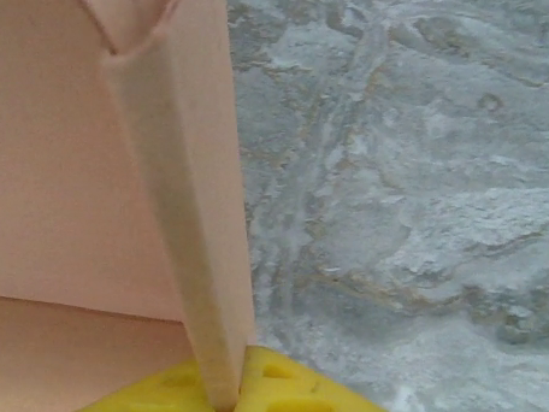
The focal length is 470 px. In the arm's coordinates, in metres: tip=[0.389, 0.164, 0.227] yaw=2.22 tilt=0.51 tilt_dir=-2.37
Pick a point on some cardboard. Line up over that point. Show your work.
Cardboard: pixel (37, 148)
Spot straight below the gripper: (245, 276)
Error right in the image ~ -0.045 m
Error up in the image ~ 0.050 m
Image right, in the arm's axes = (cos(yaw), sin(yaw)) = (cos(2.22), sin(2.22)) = (-0.605, 0.797)
Image up, in the arm's axes = (-sin(yaw), cos(yaw)) = (-0.797, -0.605)
Move = error right * image right + error up * image up = -0.045 * (-0.605, 0.797) + 0.050 * (-0.797, -0.605) = (-0.013, -0.066) m
Target = tip + move = (0.389, 0.164) + (-0.013, -0.066) = (0.376, 0.098) m
Distance to move = sqrt((-0.013)**2 + (-0.066)**2) = 0.067 m
Lined up before the move (within 0.02 m)? 0.067 >= 0.02, so no
